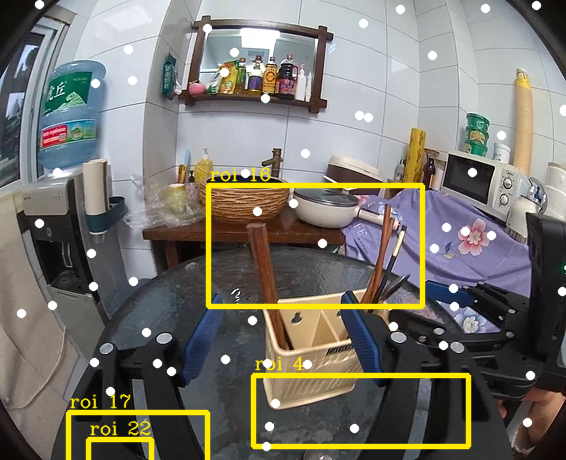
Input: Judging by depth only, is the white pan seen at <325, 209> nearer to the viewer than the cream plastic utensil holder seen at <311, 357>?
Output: no
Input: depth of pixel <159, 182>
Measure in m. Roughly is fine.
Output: It's about 0.75 metres away.
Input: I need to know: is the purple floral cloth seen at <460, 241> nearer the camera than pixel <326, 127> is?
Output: yes
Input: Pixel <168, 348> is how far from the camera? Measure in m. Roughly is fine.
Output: Its depth is about 0.07 metres.
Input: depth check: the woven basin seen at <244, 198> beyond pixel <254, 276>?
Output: yes
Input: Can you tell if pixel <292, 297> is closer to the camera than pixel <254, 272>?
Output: yes
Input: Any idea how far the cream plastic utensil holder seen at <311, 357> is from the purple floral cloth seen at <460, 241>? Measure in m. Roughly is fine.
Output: Roughly 0.89 metres in a straight line.
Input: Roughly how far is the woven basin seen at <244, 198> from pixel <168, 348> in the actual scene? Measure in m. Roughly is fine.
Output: About 0.71 metres, straight-line.
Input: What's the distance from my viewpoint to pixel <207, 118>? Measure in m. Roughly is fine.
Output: Around 0.98 metres.
